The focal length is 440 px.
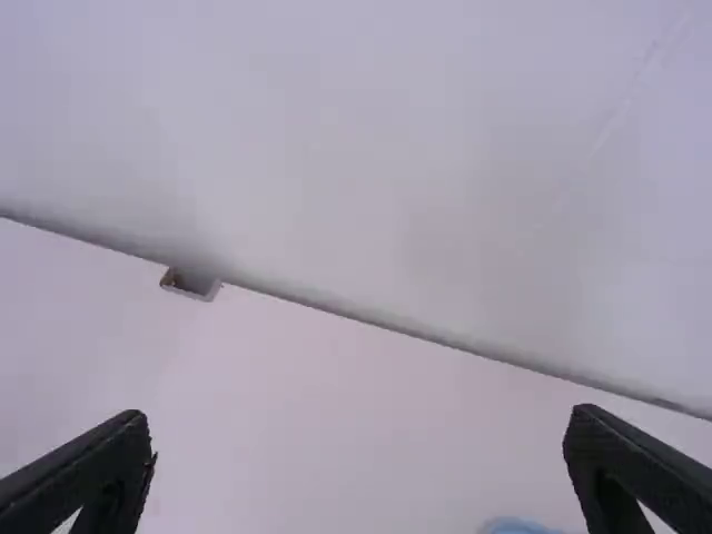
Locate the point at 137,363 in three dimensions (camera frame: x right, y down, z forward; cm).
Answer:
(-22.2, 9.2, 43.7)

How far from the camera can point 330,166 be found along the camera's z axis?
1.238ft

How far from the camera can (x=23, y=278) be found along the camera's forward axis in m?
0.47

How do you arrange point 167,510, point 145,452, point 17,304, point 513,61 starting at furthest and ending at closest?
point 17,304, point 167,510, point 513,61, point 145,452

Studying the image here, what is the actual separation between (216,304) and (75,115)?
0.23 metres

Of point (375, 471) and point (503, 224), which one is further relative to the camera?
point (375, 471)

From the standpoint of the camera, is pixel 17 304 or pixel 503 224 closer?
pixel 503 224

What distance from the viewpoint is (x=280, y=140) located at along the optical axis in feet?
1.21

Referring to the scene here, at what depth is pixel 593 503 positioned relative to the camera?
3.30 inches

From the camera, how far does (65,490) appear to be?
6.8 centimetres

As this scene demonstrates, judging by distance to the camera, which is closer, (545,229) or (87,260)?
(545,229)

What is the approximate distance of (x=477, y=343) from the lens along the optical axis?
0.51 meters

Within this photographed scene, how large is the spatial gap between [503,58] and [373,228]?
0.611ft

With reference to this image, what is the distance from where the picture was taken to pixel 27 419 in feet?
1.28

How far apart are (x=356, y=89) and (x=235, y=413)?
31.3 centimetres

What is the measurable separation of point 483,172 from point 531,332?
0.699ft

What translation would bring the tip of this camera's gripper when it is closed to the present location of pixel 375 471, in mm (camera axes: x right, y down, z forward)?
(16, 153, 315)

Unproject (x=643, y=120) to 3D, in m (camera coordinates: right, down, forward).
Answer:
(0.194, -0.103, 0.292)

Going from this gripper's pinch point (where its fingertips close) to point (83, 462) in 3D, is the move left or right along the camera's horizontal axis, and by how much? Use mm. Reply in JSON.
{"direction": "left", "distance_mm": 46}

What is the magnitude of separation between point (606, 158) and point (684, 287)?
163 mm

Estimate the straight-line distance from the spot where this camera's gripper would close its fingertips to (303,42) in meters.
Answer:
0.29

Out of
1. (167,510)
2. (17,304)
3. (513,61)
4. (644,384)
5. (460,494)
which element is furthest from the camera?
(644,384)

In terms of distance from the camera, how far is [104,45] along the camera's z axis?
34.1 cm

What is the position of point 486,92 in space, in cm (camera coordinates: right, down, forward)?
(9.0, -12.5, 30.3)

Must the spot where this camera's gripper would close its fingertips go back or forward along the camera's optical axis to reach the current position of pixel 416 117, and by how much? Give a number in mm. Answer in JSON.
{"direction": "forward", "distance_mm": 232}

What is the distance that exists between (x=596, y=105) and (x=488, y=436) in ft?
1.06

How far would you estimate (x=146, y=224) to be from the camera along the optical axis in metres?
0.50
